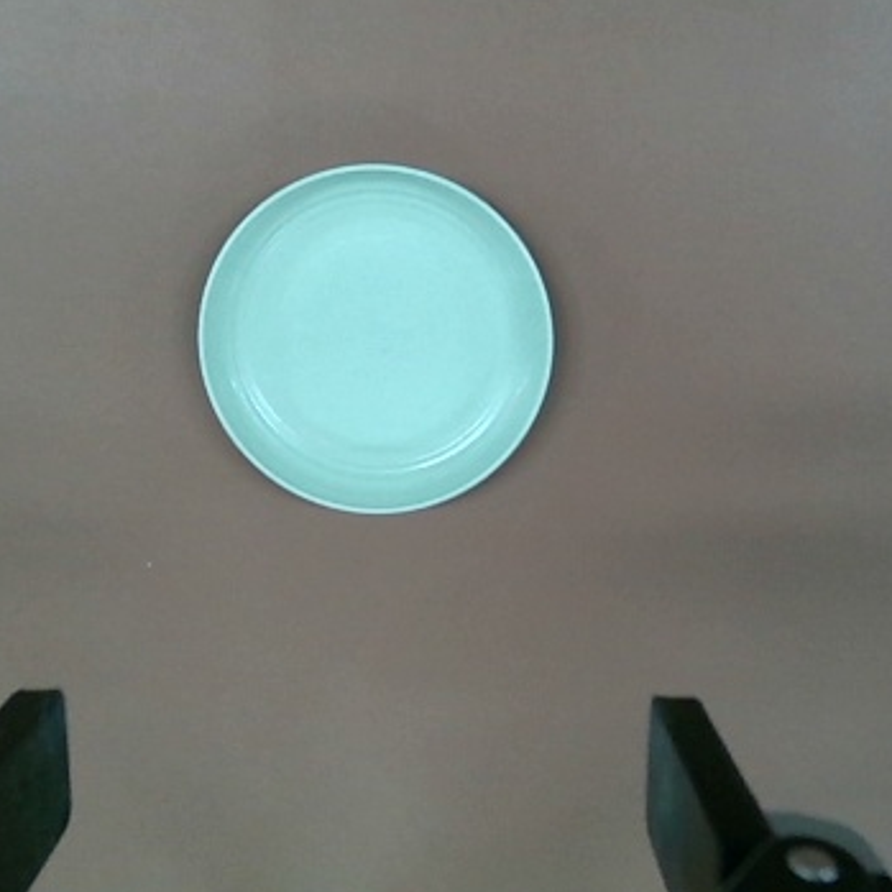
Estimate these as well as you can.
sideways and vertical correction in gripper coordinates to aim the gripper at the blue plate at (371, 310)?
left by 21 mm / up by 40 mm
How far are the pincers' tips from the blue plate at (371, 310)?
416 mm
